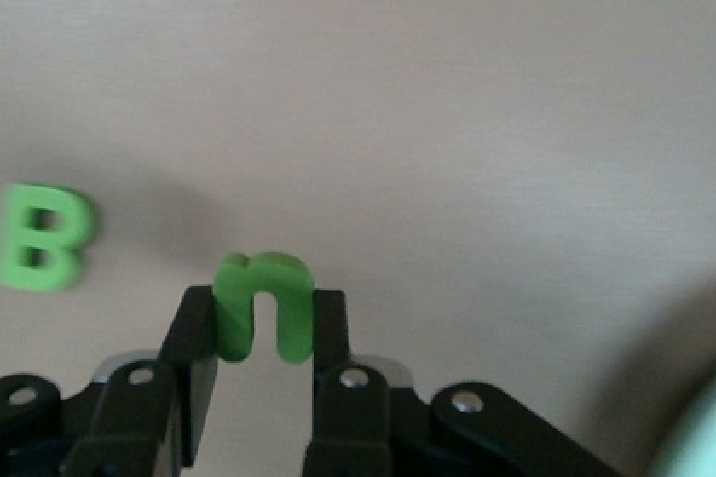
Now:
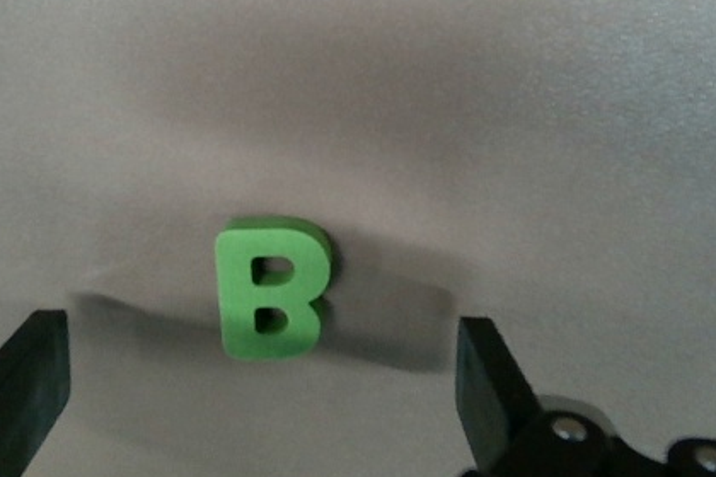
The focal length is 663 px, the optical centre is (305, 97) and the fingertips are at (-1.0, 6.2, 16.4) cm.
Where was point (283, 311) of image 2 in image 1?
[50, 252]
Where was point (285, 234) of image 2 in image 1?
[58, 193]
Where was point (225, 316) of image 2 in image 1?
[5, 251]
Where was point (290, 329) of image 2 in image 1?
[54, 267]
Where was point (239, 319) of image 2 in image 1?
[16, 255]
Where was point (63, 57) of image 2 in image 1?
out of view
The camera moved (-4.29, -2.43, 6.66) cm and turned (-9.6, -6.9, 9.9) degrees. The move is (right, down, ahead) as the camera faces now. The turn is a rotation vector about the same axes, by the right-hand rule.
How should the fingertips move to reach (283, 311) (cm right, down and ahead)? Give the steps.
Match in image 1: (50, 252)
Lens distortion: small
Corrected for the turn = (50, 252) rotated by (9.6, 6.9, -9.9) degrees = (162, 167)
Shift in y = 167 - 311 = -144 px
Pixels from centre = 167 - 97 = 70 px
Depth = (focal length · move down - pixels from centre · move ahead) / shift = (663 · (-2.43) - 70 · 6.66) / (-144) = (-1611.09 - 466.2) / (-144) = -2077.29 / (-144) = 14.4 cm
Right of the camera = (x - centre x) · depth / focal length = (283 - 305) · 14.4 / 663 = -0.5 cm
Down from the camera = (y - centre y) · depth / focal length = (311 - 97) · 14.4 / 663 = 4.6 cm
Offset = (right, down, depth) - fingertips = (-0.5, 4.6, 14.4) - (-1.0, 6.2, 16.4) = (0.5, -1.6, -2.0) cm
Is that point where the fingertips would close? maybe
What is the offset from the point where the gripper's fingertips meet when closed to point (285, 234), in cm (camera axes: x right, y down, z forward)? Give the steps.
Match in image 1: (58, 193)
Lens distortion: small
Corrected for the turn = (58, 193) rotated by (9.6, 6.9, -9.9) degrees = (158, 113)
Shift in x = 158 - 285 = -127 px
Pixels from centre = 158 - 305 = -147 px
Depth = (focal length · move right - pixels from centre · move ahead) / shift = (663 · (-4.29) - (-147) · 6.66) / (-127) = (-2844.27 - (-979.02)) / (-127) = -1865.25 / (-127) = 14.7 cm
Right of the camera = (x - centre x) · depth / focal length = (285 - 305) · 14.7 / 663 = -0.4 cm
Down from the camera = (y - centre y) · depth / focal length = (234 - 97) · 14.7 / 663 = 3.0 cm
Offset = (right, down, depth) - fingertips = (-0.4, 3.0, 14.7) - (-1.0, 6.2, 16.4) = (0.6, -3.2, -1.7) cm
Is that point where the fingertips would close? no
